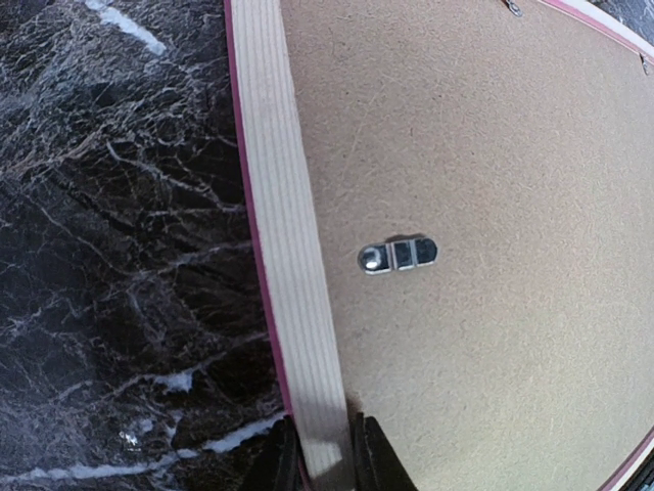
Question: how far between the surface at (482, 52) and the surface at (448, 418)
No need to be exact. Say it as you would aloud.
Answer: fourteen centimetres

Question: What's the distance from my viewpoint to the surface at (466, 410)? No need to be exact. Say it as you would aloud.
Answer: eleven centimetres

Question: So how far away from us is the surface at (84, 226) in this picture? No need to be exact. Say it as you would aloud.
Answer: nine centimetres

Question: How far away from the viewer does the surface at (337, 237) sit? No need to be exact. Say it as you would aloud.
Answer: ten centimetres

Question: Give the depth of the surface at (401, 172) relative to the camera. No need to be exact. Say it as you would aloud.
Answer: ten centimetres

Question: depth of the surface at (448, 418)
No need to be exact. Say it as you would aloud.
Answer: eleven centimetres

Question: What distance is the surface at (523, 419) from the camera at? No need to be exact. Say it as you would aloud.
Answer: twelve centimetres

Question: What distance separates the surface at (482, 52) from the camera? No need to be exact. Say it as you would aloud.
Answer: eleven centimetres

